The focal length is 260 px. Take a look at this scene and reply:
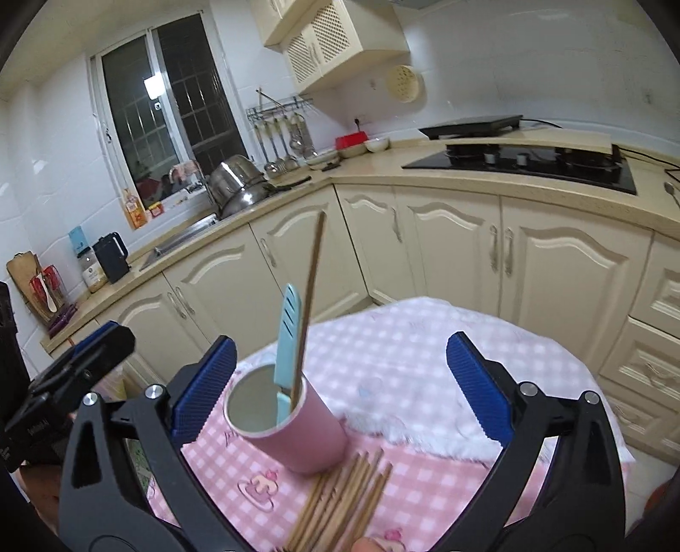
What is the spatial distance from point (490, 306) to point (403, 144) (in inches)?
43.28

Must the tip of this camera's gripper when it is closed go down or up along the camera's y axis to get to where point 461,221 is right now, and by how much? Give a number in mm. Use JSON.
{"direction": "up", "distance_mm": 151}

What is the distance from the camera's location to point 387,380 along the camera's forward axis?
287mm

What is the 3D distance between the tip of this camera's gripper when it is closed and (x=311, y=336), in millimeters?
287

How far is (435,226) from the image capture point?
0.794m

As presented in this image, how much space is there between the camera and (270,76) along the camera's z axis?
1.370 m

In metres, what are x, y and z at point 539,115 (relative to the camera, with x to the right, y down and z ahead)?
(0.782, -0.580, 0.699)

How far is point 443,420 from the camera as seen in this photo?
0.709ft

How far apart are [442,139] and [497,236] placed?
1.213ft

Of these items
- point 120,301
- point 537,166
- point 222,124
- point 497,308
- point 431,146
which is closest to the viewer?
point 537,166

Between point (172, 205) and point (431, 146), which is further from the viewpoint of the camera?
point (172, 205)

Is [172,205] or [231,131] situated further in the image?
[231,131]

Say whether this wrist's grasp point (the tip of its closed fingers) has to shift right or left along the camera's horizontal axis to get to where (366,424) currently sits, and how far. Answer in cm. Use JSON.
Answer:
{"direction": "right", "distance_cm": 2.5}

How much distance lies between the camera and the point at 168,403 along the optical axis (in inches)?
2.40

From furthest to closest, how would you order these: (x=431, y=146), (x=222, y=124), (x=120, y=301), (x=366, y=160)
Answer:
(x=222, y=124)
(x=366, y=160)
(x=431, y=146)
(x=120, y=301)

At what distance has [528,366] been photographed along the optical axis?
0.734 ft

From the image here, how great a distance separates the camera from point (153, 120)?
1.144 meters

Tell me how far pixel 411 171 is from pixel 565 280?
0.578 meters

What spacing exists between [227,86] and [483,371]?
187.2 centimetres

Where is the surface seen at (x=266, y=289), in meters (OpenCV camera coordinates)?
(-0.347, 0.130, 1.158)

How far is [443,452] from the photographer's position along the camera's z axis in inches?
7.27

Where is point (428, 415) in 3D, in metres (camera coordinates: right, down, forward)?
(0.089, 0.160, 0.228)

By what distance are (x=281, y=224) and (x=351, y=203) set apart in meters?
0.322

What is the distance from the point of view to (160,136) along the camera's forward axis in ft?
3.955

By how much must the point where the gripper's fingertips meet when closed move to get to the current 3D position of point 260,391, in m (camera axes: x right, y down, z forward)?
(-0.080, 0.089, 0.092)

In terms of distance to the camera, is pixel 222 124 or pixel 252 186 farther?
pixel 222 124

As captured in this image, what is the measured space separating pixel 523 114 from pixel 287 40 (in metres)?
1.457
